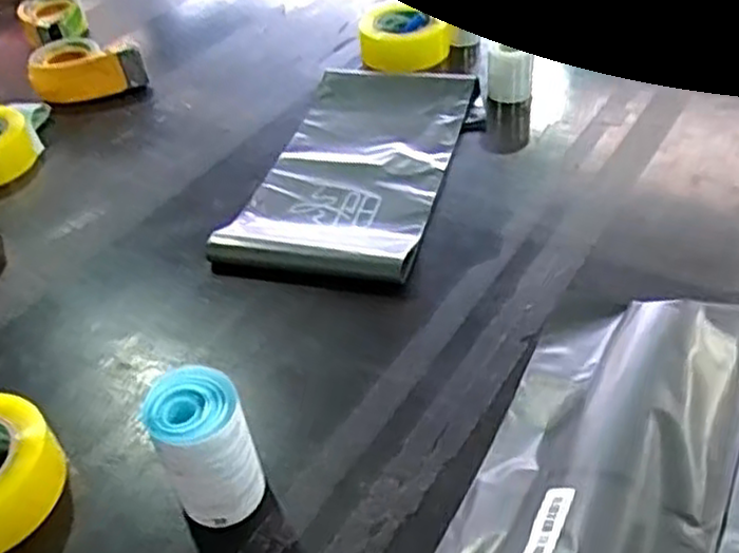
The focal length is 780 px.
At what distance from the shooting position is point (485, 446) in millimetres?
600

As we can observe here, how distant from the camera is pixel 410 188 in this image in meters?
0.868

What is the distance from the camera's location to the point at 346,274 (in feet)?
2.531

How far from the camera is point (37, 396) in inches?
26.14

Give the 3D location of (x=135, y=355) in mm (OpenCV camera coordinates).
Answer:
(-211, 71, 703)

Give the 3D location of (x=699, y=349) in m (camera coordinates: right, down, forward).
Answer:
(0.238, 0.053, 0.561)

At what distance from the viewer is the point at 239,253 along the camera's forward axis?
79.8cm

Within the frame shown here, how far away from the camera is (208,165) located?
3.109 feet

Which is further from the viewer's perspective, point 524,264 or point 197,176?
point 197,176

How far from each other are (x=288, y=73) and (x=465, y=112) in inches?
12.06

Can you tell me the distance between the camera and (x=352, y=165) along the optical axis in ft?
2.989

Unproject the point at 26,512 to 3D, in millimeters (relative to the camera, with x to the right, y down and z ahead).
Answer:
(-254, 175, 578)

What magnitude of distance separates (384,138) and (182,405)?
1.665ft

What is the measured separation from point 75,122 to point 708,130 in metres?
0.799

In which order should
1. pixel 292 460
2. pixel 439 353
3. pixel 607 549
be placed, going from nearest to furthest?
pixel 607 549 < pixel 292 460 < pixel 439 353

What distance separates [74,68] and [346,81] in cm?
37.8

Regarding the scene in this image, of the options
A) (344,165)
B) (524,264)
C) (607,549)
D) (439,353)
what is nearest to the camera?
(607,549)

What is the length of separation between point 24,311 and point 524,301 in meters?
0.483

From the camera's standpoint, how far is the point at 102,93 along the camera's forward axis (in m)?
1.078

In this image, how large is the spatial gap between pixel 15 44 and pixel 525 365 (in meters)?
1.139

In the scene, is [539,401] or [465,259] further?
[465,259]

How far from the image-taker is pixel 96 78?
1.080m

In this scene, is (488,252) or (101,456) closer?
(101,456)
